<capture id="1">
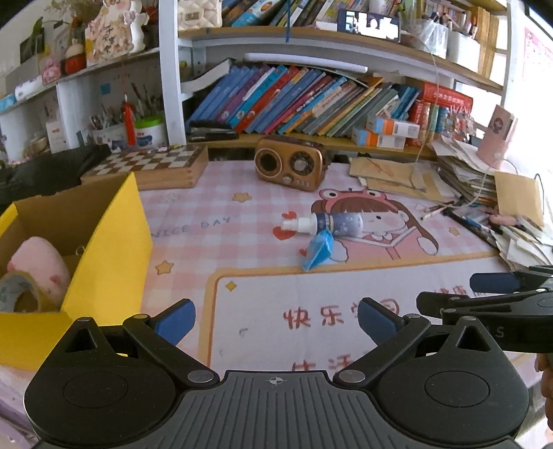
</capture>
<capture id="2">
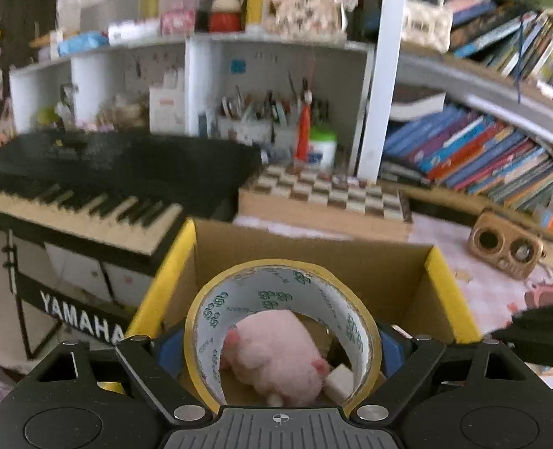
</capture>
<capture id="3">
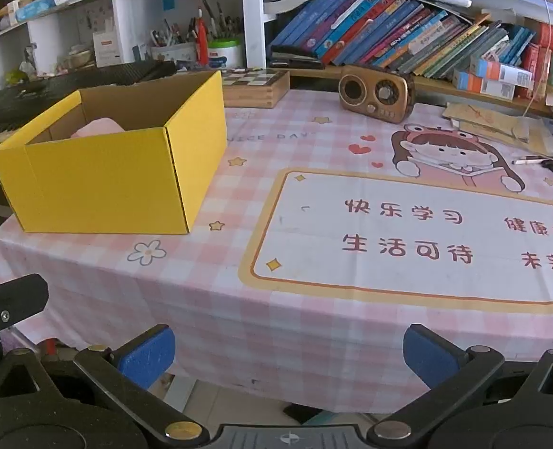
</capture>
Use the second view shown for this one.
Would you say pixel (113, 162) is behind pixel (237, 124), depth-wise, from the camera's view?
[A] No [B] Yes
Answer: A
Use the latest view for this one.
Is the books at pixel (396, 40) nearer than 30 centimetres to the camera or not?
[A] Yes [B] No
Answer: B
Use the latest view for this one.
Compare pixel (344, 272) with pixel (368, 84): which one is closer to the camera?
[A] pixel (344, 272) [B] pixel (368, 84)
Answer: A
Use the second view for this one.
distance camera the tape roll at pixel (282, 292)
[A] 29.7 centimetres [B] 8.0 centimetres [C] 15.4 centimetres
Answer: C
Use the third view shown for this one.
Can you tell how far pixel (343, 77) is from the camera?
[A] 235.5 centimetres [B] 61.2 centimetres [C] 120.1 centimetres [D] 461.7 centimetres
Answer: B
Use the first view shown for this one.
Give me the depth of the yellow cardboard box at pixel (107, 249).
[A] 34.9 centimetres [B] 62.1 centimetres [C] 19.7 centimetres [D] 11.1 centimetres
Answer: C
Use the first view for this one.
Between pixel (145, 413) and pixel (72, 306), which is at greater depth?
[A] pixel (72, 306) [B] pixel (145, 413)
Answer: A
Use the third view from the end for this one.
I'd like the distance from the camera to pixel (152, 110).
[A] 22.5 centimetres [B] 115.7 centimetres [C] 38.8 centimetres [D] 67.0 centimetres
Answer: D
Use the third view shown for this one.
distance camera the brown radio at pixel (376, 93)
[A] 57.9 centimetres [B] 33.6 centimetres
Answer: A
